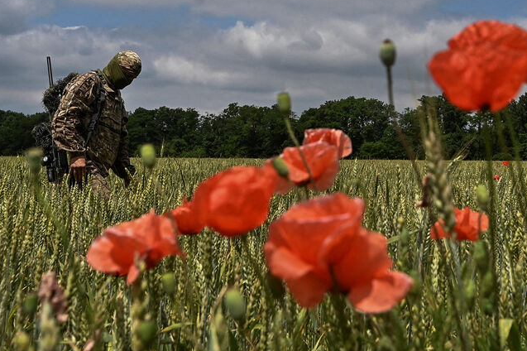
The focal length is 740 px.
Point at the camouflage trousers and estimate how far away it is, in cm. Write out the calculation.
Position in the image: (94, 181)
Edges: (69, 176), (111, 194)
Size in the image = √((111 − 69)² + (194 − 176)²) = 46 px
Physical size ≈ 28.2 cm
Depth = focal length × physical size / size in the image = 740 × 28.2 / 46 = 453.7 cm
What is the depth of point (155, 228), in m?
1.98
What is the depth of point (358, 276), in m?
1.84
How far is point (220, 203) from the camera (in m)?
1.93
